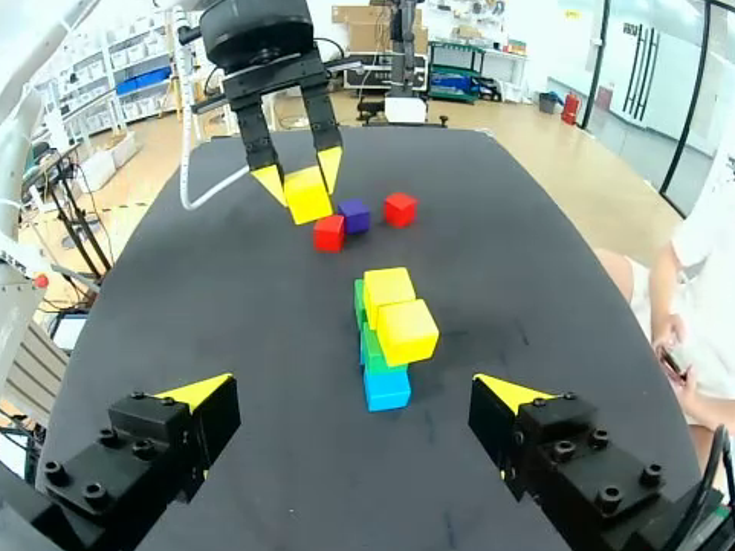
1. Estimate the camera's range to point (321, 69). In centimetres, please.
Somewhere near 19.7 centimetres.
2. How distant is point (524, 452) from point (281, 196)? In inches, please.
That's roughly 9.1 inches.
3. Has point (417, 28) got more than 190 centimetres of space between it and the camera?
Yes.
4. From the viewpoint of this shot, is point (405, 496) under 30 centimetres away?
Yes.
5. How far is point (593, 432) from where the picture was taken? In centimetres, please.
Roughly 5.7 centimetres.
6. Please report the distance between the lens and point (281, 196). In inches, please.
9.4 inches, roughly.
